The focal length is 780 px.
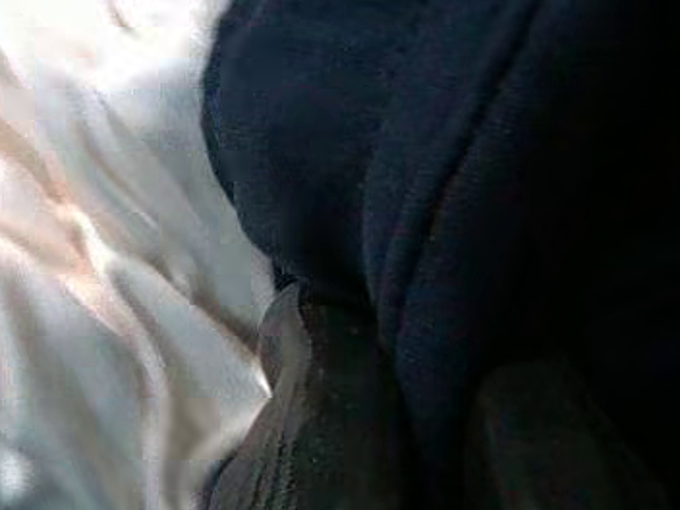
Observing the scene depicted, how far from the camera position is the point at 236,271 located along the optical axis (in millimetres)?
137

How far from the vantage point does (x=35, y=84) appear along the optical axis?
5.88 inches

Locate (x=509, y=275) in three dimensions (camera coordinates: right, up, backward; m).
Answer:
(0.015, -0.002, -0.068)

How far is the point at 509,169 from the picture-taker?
6.6 centimetres

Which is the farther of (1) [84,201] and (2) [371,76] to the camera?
(1) [84,201]

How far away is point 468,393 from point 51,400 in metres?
0.08

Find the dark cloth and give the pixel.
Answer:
(594, 188)

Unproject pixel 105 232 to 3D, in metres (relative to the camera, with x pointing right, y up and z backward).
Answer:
(-0.043, 0.004, -0.143)

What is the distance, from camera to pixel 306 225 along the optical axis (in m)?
0.08

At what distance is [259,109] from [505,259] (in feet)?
0.11

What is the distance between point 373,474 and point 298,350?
0.056 feet

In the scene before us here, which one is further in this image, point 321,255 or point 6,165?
point 6,165

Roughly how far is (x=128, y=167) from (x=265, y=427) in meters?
0.09

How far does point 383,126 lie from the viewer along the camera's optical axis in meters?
0.08

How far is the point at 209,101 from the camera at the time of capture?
0.341 feet

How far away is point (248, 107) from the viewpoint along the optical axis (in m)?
0.09

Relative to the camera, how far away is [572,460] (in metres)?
0.06

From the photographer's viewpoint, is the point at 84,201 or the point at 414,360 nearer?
the point at 414,360
